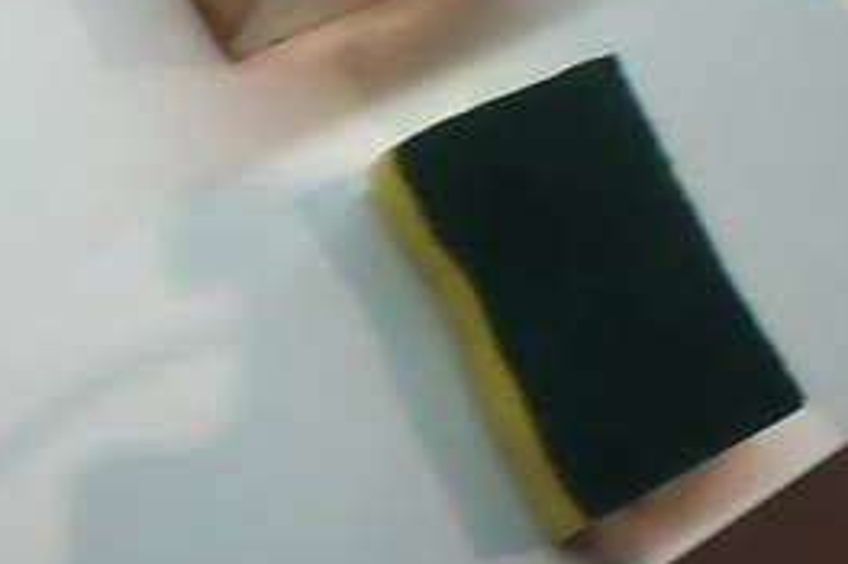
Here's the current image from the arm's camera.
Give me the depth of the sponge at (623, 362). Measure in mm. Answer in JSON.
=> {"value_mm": 352}
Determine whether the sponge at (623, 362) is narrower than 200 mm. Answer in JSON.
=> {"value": true}
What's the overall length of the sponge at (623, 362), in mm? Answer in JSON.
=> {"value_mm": 100}
